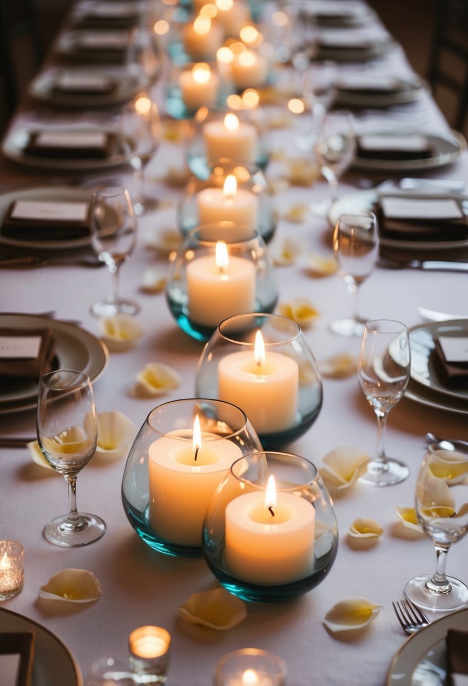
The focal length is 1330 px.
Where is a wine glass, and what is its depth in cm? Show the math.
Position in the image: (69, 447)
Endpoints: (63, 369), (75, 545)
Apparent size = sqrt((75 - 63)^2 + (545 - 369)^2) = 176 px
Actual size: about 17.6 cm
Distance = focal length * actual size / apparent size = 1330 * 17.6 / 176 = 133.0 cm
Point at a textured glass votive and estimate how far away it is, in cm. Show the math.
Position in the image: (219, 278)
Endpoints: (175, 319), (261, 238)
Apparent size = sqrt((261 - 175)^2 + (319 - 238)^2) = 118 px
Actual size: about 15.1 cm
Distance = focal length * actual size / apparent size = 1330 * 15.1 / 118 = 170.2 cm
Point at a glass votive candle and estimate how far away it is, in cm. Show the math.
Position in the image: (263, 374)
Endpoints: (219, 324), (307, 428)
Apparent size = sqrt((307 - 219)^2 + (428 - 324)^2) = 136 px
Actual size: about 15.0 cm
Distance = focal length * actual size / apparent size = 1330 * 15.0 / 136 = 146.7 cm
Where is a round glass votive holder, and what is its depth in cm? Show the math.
Position in the image: (182, 470)
Endpoints: (146, 543), (216, 400)
Apparent size = sqrt((216 - 146)^2 + (543 - 400)^2) = 159 px
Actual size: about 15.6 cm
Distance = focal length * actual size / apparent size = 1330 * 15.6 / 159 = 130.5 cm
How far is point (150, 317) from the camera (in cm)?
182.8
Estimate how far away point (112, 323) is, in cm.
175.3
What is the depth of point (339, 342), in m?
1.750
